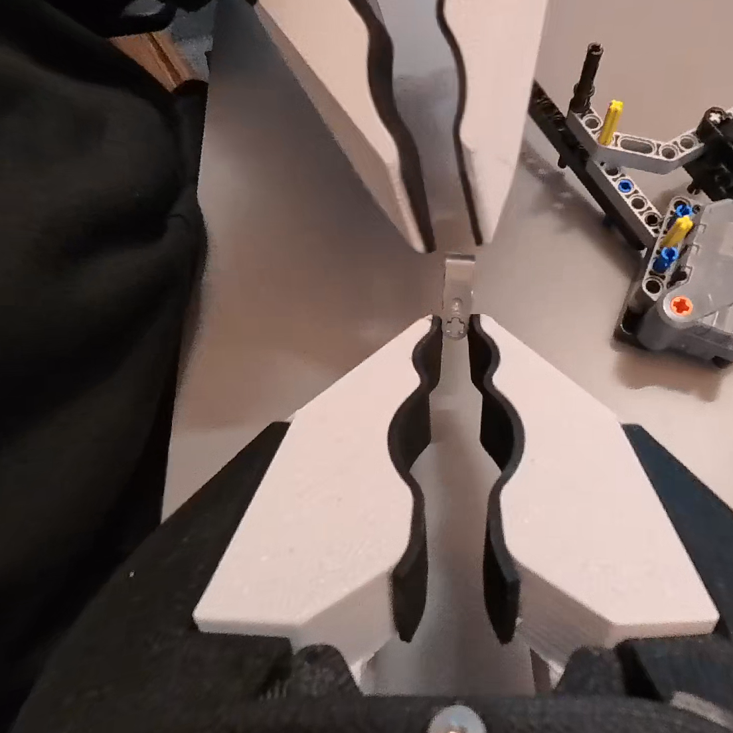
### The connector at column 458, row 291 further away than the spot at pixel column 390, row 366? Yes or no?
yes

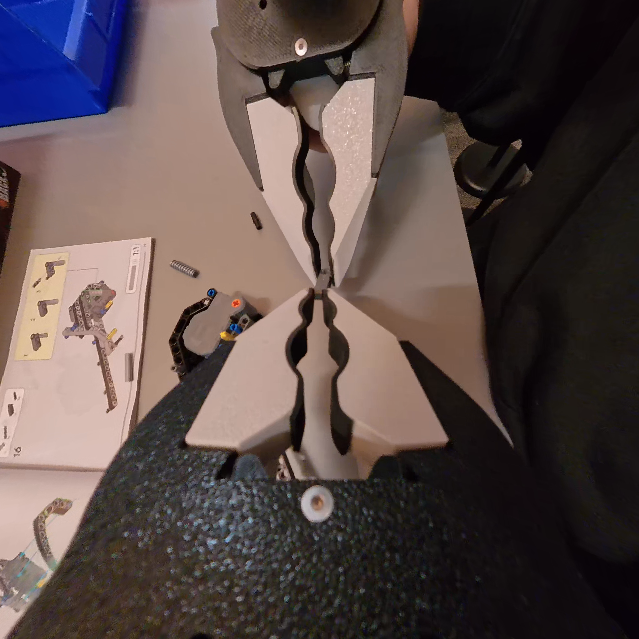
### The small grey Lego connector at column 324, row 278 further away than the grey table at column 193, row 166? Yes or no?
no

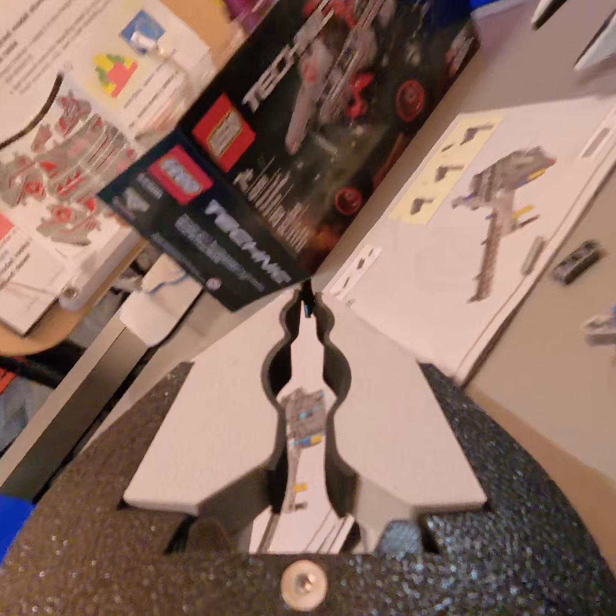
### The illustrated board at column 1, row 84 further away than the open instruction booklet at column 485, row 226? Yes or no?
yes

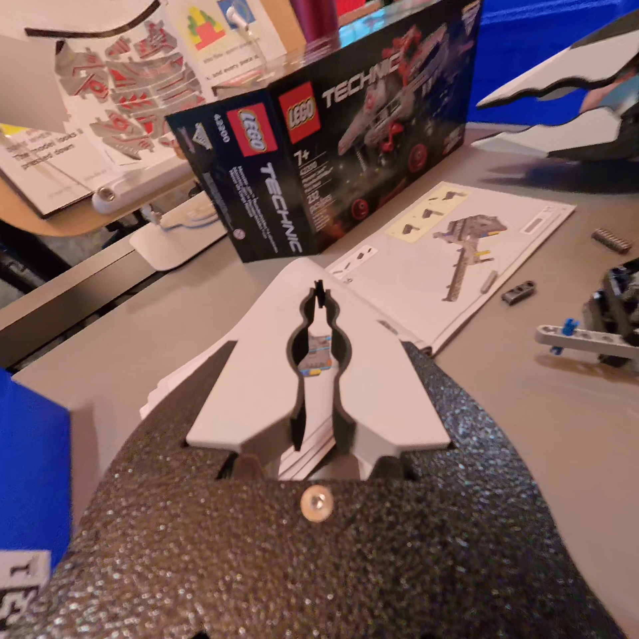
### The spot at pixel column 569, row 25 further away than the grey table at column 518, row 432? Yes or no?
yes

